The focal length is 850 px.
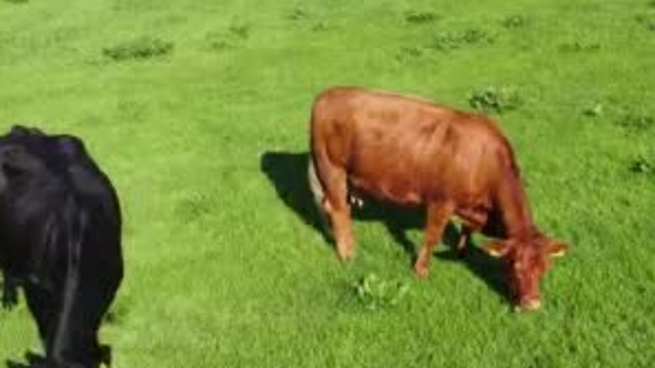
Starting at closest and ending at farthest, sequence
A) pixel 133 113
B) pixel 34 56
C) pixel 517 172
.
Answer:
pixel 517 172, pixel 133 113, pixel 34 56

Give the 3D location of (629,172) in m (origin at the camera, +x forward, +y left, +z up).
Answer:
(11.32, -3.85, 0.12)

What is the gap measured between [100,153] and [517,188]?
22.6ft

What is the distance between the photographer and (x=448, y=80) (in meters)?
15.6

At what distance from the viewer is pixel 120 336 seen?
841 centimetres

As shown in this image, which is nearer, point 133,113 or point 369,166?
point 369,166

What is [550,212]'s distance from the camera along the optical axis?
10388 mm

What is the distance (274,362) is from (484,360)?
1.91 metres

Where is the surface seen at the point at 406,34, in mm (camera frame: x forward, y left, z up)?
(18606, -1655, 3165)

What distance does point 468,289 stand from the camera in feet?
29.1

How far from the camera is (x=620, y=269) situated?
29.6ft

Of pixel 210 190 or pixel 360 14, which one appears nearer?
pixel 210 190

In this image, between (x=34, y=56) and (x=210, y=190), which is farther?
(x=34, y=56)

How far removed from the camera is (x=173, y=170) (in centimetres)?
1238

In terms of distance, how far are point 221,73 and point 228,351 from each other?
31.1 feet

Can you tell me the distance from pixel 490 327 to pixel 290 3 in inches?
583

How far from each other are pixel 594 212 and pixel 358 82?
6.27 meters

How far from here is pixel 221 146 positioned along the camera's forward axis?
43.1 feet

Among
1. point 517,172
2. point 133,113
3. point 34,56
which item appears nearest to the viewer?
point 517,172

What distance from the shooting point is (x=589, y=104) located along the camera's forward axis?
13.9 m

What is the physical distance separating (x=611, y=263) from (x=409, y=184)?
228cm

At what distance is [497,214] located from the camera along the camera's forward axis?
8.84m

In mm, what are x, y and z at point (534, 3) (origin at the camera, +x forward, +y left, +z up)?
(20411, -4720, 4121)
